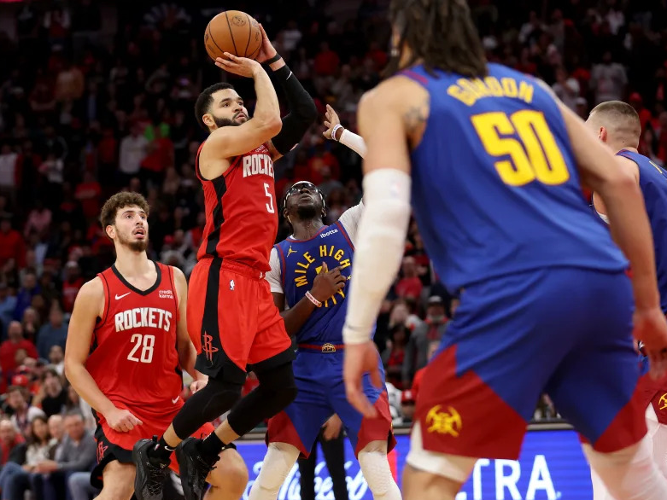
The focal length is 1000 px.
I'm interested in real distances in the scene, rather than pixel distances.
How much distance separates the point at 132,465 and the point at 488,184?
3.52 metres

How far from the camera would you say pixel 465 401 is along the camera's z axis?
9.64 ft

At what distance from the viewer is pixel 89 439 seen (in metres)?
10.6

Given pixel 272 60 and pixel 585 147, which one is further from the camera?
pixel 272 60

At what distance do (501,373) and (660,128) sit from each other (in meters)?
11.4

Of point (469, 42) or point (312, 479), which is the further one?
point (312, 479)

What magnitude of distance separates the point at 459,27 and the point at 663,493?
5.42ft

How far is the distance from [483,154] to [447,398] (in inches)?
29.2

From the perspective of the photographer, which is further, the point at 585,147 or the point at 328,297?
the point at 328,297

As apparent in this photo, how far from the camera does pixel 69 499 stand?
10.5 meters

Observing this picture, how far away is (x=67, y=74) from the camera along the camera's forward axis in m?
19.7

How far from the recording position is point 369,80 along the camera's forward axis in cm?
1667

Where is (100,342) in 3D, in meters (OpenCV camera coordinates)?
(-1.42, 0.56, 6.02)

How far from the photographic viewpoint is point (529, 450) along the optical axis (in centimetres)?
840

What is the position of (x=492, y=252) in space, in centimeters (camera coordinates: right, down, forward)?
(48, 1, 300)

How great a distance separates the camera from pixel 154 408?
238 inches

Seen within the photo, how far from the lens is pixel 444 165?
3.07m

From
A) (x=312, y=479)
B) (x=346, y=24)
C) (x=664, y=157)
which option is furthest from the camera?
(x=346, y=24)

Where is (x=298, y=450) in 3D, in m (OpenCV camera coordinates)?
(-0.22, 1.24, 6.14)

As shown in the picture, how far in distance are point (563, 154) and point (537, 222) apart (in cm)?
29

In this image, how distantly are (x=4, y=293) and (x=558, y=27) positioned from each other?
987 centimetres

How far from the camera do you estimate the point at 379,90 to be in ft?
10.4

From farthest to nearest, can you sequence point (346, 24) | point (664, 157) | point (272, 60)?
point (346, 24) → point (664, 157) → point (272, 60)
